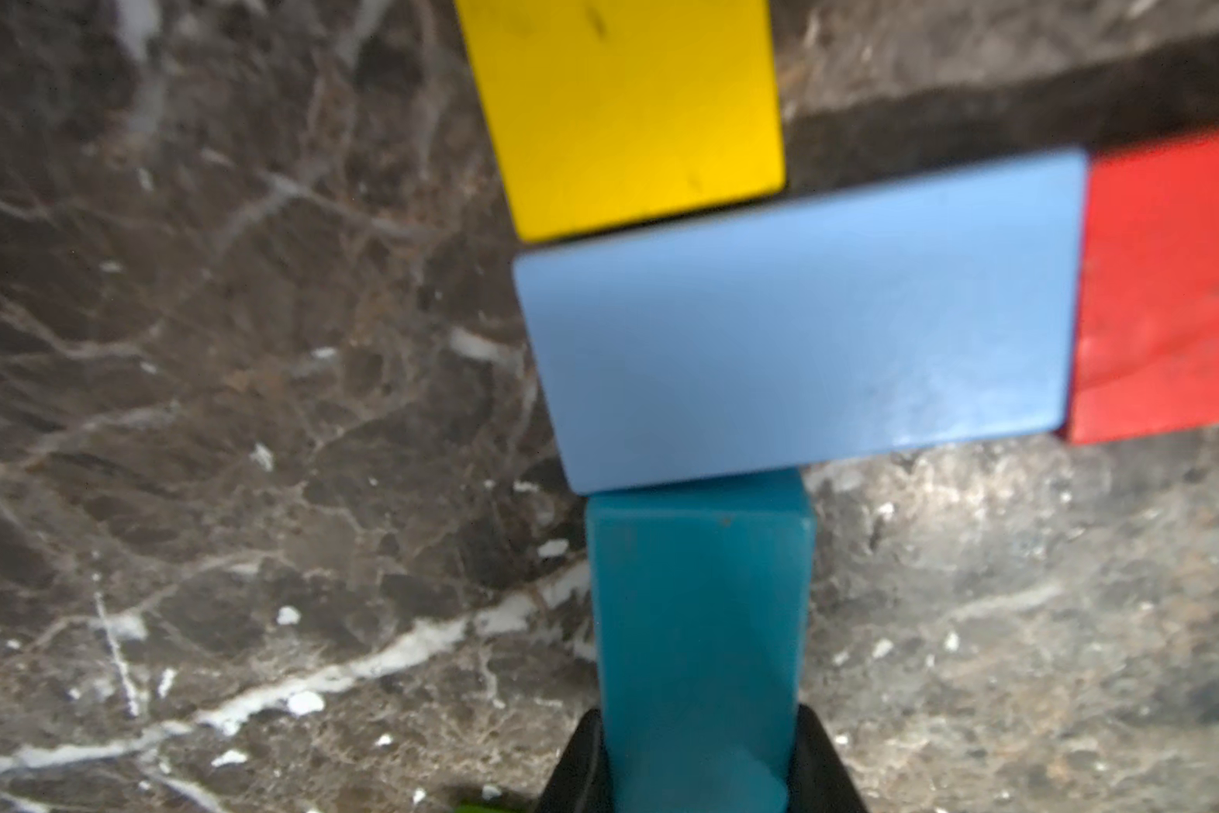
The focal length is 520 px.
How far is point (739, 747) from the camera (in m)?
0.078
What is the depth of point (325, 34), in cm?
6.3
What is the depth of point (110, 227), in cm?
7.3
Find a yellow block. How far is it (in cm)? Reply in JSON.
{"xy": [588, 100], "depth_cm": 5.1}
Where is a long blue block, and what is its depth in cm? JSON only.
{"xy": [851, 323], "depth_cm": 5.6}
